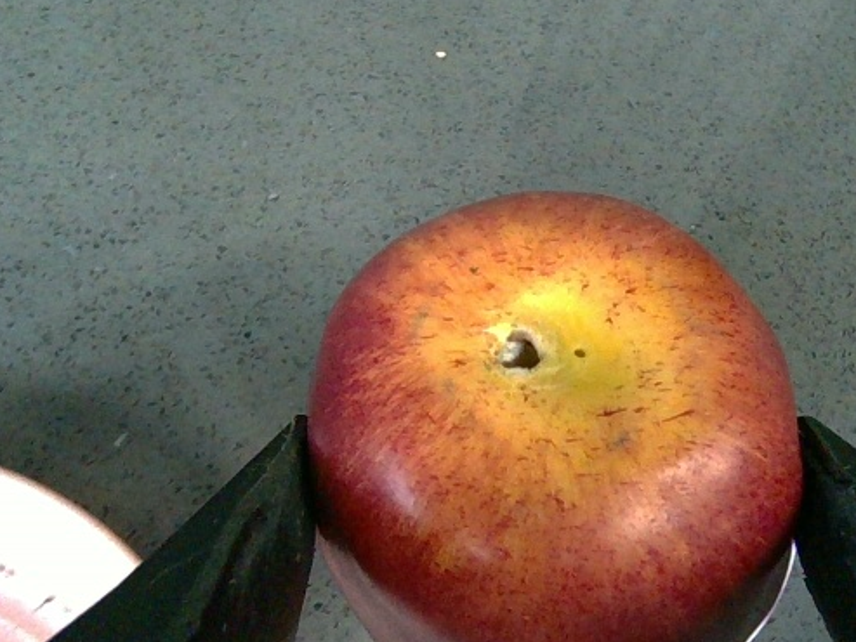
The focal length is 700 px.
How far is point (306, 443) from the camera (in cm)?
9.4
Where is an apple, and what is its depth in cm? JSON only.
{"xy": [554, 439], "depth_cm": 7.8}
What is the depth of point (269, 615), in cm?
8.3
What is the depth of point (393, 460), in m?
0.080
